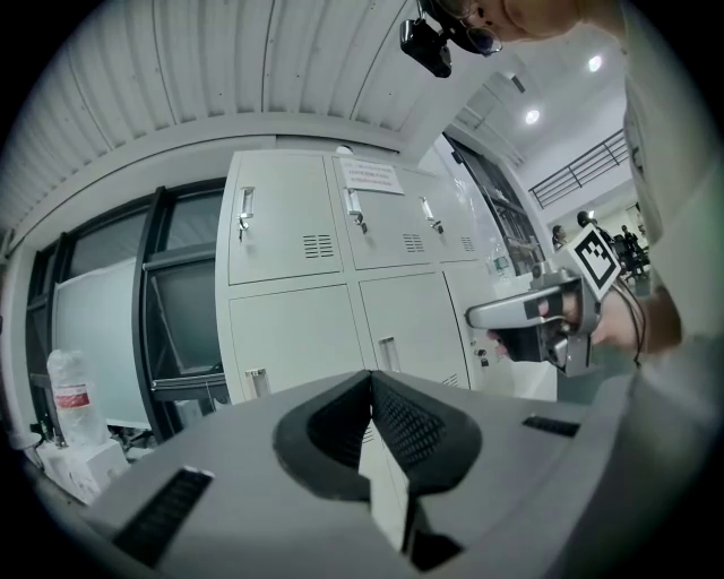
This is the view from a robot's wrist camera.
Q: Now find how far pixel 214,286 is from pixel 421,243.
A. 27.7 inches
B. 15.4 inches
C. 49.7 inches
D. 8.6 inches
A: C
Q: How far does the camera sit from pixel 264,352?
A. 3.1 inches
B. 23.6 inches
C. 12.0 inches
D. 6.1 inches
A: C
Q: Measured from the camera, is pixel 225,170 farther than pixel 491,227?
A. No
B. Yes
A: B
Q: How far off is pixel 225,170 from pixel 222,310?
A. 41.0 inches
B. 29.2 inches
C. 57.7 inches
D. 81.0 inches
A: C
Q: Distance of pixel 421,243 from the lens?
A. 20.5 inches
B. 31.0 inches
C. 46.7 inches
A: A
